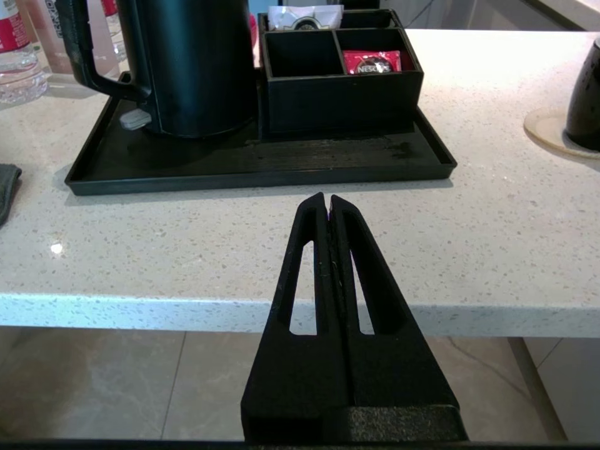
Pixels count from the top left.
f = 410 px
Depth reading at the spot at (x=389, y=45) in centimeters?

48.5

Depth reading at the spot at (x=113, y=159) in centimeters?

39.5

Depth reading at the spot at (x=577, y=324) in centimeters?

29.8

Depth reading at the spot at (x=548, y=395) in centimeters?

107.9

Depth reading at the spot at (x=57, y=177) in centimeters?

38.0

